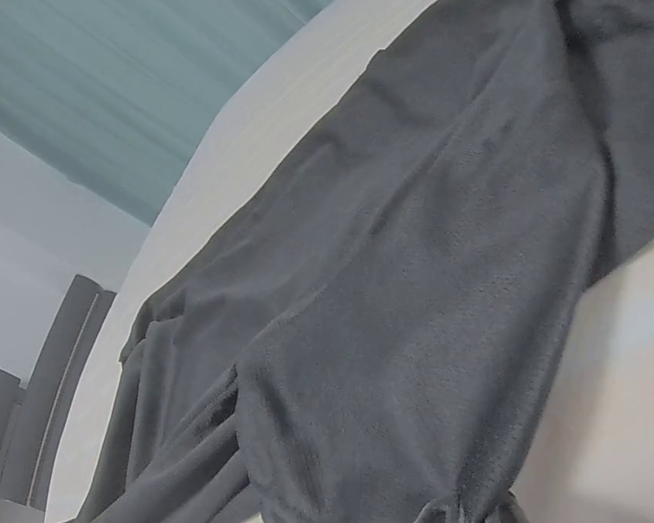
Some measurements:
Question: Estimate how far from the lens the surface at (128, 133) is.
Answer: Looks like 81.8 inches.

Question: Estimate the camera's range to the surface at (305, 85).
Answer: Roughly 21.3 inches from the viewpoint.

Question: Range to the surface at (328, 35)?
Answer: Close to 27.0 inches.

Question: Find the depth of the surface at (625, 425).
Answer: That's 2.9 inches.

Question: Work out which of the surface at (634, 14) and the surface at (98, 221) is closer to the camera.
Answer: Should be the surface at (634, 14).

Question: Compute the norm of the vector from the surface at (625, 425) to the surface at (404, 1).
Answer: My estimate is 20.6 inches.

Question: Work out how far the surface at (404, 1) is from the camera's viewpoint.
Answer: About 17.7 inches.

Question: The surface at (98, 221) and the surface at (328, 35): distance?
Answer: Around 86.6 inches.

